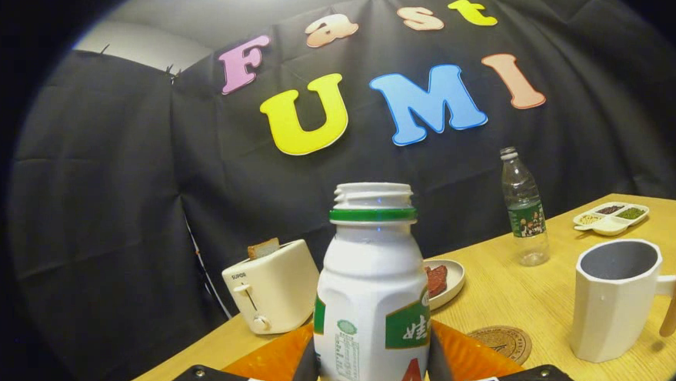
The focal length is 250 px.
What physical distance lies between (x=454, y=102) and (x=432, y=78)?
12.2 cm

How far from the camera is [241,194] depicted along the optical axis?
2.767 ft

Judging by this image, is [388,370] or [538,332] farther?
[538,332]

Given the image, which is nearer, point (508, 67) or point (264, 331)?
point (264, 331)

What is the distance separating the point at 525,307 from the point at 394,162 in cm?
58.8

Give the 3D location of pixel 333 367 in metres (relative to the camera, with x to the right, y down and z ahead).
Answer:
(-0.006, 0.088, 0.086)

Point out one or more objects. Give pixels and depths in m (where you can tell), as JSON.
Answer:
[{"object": "divided white dish", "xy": [611, 218]}, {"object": "clear plastic water bottle", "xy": [524, 208]}, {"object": "small plate", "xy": [449, 283]}, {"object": "white faceted cup", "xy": [615, 299]}, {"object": "white bottle", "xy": [372, 306], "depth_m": 0.085}, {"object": "round cork-coloured coaster", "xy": [501, 341], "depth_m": 0.170}]

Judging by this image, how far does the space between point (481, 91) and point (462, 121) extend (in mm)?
157

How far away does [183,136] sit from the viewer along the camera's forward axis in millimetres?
924

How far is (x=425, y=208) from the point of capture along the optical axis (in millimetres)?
704

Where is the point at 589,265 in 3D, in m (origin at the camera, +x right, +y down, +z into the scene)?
(0.197, 0.060, 0.116)

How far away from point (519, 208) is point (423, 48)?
2.433 feet

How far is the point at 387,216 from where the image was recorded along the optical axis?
97 mm

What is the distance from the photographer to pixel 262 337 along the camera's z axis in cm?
38.5

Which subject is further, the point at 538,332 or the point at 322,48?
the point at 322,48

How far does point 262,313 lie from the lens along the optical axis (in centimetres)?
36.6

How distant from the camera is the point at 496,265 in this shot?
1.239 feet

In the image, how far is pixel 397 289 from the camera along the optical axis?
3.47 inches
